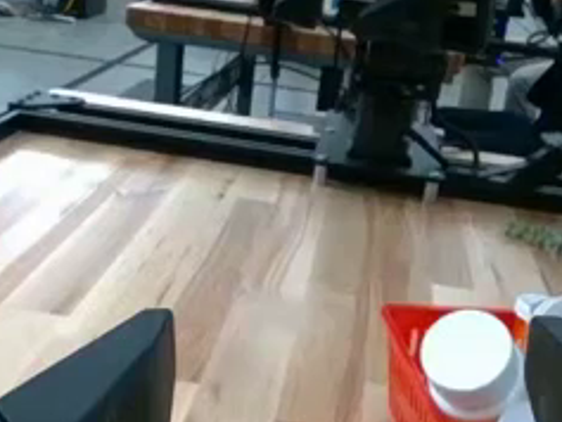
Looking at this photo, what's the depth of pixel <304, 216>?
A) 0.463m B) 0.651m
B
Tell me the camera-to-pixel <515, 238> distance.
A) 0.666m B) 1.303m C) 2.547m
A
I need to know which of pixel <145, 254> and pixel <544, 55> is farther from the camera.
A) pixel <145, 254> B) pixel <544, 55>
B
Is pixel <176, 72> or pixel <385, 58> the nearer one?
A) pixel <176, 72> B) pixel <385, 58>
B
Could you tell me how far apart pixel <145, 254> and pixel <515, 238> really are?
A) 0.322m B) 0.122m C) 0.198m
A
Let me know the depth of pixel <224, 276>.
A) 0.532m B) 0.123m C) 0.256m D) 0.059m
A
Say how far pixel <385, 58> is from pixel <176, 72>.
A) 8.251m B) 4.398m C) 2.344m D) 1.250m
D
